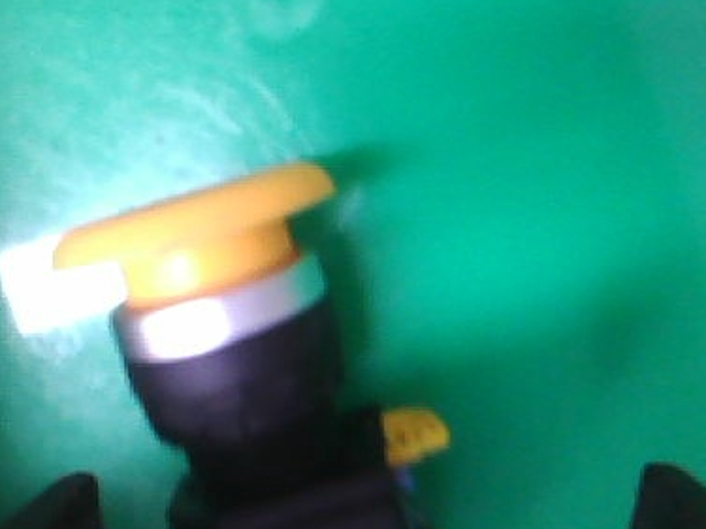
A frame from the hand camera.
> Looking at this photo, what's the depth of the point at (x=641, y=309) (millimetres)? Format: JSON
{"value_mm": 150}
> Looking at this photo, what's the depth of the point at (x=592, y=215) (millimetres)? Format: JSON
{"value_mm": 149}
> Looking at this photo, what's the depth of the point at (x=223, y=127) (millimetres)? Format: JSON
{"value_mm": 144}
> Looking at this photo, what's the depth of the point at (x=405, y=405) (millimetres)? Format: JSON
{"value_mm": 149}
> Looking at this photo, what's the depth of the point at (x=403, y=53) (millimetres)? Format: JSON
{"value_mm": 147}
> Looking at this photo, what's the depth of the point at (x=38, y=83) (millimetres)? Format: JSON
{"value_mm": 143}
